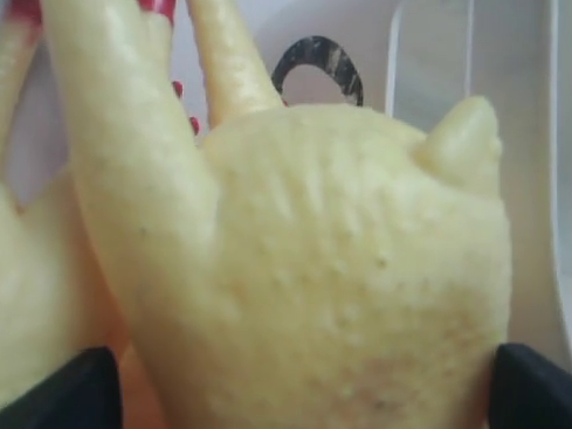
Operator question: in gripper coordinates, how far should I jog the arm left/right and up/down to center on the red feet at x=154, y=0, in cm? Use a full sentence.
To line the gripper up with the red feet at x=154, y=0 in its own frame, it should move 3.9 centimeters to the left and 7.6 centimeters up.
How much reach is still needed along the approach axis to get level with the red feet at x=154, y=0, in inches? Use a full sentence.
To be level with the red feet at x=154, y=0, the gripper must still advance 2.6 inches.
